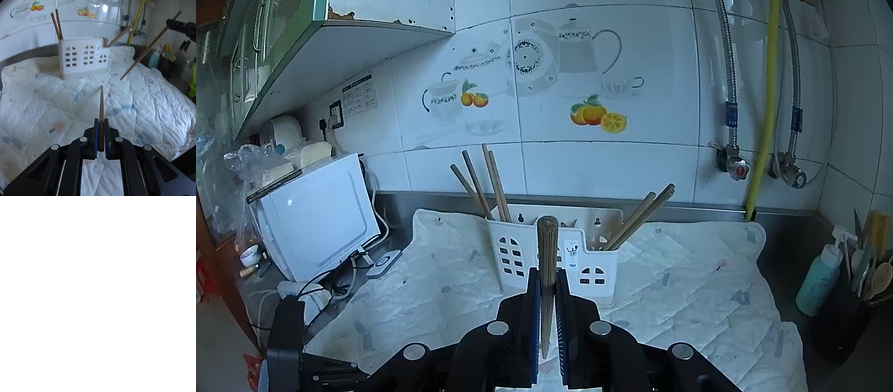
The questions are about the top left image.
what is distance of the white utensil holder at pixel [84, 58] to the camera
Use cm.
29.5

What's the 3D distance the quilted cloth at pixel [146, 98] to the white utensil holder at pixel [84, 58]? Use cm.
24.3

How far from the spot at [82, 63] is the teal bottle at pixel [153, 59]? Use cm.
48.4

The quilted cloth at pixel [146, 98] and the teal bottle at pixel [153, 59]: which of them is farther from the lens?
teal bottle

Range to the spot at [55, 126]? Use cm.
17.5

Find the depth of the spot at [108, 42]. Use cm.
46.3

